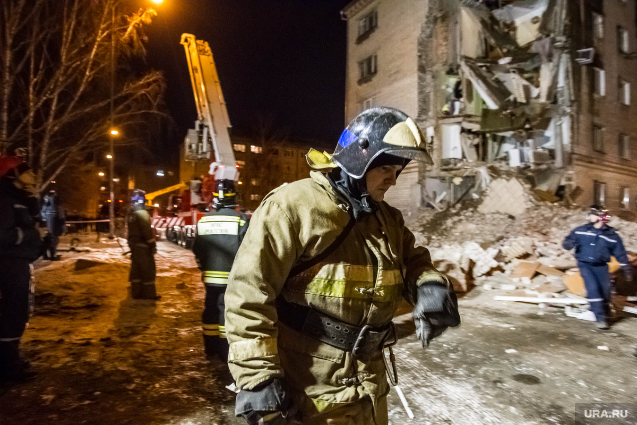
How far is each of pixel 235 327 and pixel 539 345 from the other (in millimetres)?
5159

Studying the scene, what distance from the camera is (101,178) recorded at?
113 feet

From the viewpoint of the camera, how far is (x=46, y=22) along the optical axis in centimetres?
1200

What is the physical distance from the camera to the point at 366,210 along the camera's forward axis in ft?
5.71

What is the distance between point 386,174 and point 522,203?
15115mm

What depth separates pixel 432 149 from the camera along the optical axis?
59.7 ft

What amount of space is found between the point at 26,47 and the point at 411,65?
16099 mm

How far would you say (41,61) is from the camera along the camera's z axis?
40.8 ft

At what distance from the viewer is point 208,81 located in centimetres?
1264

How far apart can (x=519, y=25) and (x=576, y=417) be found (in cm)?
2021

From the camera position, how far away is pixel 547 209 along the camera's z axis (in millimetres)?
14070

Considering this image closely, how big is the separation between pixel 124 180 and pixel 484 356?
1793 inches

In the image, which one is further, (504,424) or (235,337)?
(504,424)

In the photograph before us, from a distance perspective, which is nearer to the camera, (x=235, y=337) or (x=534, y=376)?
(x=235, y=337)

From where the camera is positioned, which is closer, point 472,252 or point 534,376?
point 534,376

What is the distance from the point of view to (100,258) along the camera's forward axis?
10.5 meters

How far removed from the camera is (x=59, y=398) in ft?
11.0

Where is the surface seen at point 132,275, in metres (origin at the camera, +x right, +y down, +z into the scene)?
(-3.41, 1.17, 6.72)

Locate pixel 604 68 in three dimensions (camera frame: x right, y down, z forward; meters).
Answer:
(13.76, -6.94, 17.58)

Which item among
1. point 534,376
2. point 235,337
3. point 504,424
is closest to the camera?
point 235,337

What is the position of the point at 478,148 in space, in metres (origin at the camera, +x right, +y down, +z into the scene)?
(8.12, -3.25, 18.53)

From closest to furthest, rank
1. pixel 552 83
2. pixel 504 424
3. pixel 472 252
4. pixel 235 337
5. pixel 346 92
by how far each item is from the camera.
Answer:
1. pixel 235 337
2. pixel 504 424
3. pixel 472 252
4. pixel 552 83
5. pixel 346 92

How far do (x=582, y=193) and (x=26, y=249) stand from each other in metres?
19.5
